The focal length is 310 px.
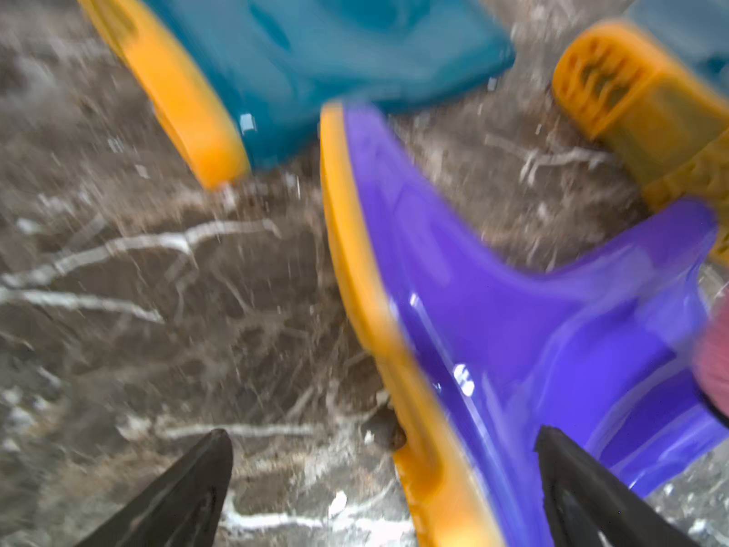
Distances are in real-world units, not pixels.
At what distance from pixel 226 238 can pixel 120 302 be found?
0.069m

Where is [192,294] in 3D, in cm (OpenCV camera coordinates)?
(-10.7, 1.2, 19.7)

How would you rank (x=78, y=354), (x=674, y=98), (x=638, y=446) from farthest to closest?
(x=674, y=98) → (x=78, y=354) → (x=638, y=446)

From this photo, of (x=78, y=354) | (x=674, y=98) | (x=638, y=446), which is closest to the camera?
(x=638, y=446)

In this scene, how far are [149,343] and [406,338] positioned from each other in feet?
0.515

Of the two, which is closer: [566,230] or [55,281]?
[55,281]

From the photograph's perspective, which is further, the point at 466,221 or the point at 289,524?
the point at 466,221

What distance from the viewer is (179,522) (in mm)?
75

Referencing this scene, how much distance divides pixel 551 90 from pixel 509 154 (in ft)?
0.290

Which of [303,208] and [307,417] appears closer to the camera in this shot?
[307,417]

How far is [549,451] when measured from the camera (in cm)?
8.5

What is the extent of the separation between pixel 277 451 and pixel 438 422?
10.2 cm

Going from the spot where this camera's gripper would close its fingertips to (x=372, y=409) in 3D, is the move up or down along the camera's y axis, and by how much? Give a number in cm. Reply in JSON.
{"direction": "down", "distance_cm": 2.8}

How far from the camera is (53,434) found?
0.561 feet

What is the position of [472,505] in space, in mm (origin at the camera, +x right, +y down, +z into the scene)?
(44, 87, 120)

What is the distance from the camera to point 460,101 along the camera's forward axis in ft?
0.857

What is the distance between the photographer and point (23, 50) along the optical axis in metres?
0.233

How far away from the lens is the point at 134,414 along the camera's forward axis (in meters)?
0.177

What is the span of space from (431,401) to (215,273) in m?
0.152

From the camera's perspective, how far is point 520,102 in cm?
26.8

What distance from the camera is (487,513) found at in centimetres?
12.0

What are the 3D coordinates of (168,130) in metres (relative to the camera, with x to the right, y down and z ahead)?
(-0.106, -0.073, 0.173)

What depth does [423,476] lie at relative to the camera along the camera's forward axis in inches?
5.38

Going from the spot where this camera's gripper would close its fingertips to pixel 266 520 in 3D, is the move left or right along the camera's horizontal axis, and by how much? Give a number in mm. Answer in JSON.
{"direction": "left", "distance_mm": 58}

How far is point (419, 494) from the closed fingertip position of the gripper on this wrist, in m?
0.056

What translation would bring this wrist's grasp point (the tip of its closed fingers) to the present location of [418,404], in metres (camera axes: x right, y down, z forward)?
(0.018, 0.001, 0.034)

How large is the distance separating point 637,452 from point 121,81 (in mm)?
405
